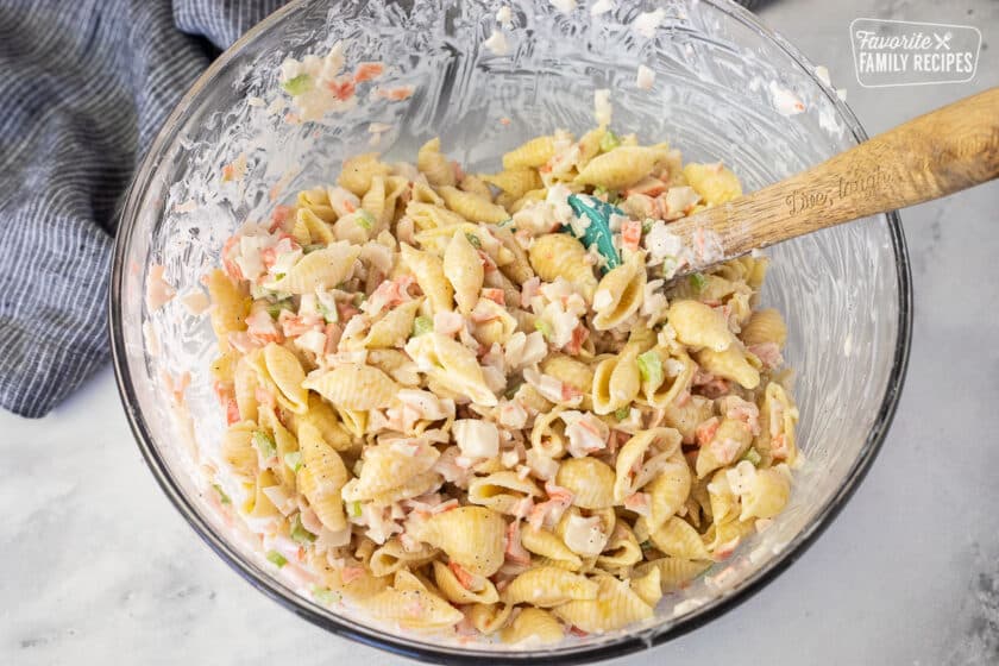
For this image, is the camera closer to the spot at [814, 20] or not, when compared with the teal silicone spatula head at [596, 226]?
Nope.
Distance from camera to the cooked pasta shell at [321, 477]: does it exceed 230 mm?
Yep.
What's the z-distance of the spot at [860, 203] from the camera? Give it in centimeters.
39.4 cm.
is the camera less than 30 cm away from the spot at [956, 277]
Nope.
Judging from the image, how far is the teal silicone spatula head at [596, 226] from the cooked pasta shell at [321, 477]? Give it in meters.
0.121 m.
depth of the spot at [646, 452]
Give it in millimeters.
434 mm.
